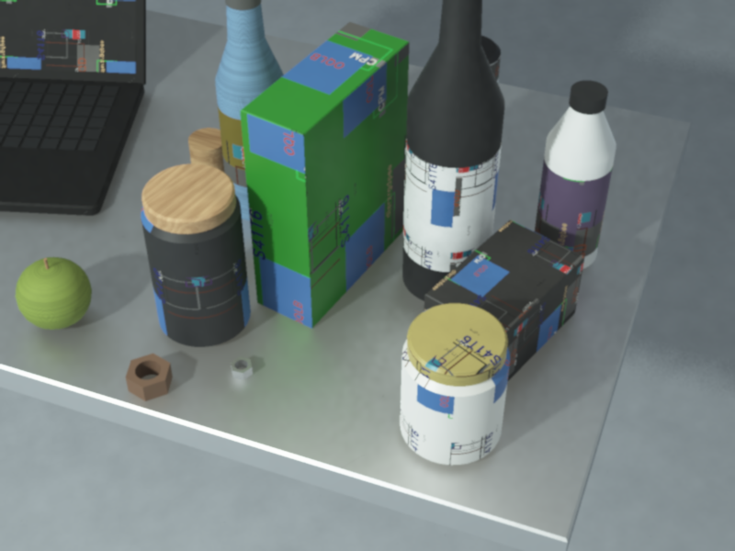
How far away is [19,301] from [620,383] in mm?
1150

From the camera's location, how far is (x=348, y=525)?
166.9cm

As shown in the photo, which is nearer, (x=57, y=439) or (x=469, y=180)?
(x=469, y=180)

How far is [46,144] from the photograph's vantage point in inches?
45.47

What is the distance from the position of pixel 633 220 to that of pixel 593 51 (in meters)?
1.570

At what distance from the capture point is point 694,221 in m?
2.156

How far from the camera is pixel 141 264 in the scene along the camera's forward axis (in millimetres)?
1046

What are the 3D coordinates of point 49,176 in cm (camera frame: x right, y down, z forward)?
(-30.5, -9.5, 111.9)

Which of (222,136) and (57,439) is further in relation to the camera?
(57,439)

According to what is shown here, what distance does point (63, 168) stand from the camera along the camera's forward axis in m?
1.129

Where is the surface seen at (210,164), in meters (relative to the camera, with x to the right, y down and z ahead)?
(-0.151, -0.107, 1.125)

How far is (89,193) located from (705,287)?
1260 mm

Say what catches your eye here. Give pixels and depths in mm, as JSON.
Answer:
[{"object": "box", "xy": [326, 170], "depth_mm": 901}]

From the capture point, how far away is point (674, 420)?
5.944ft

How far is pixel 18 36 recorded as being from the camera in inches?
48.54

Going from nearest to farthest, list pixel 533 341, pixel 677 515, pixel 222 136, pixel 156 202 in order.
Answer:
1. pixel 156 202
2. pixel 533 341
3. pixel 222 136
4. pixel 677 515

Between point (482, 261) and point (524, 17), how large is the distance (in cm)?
184.3

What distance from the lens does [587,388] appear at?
0.939 metres
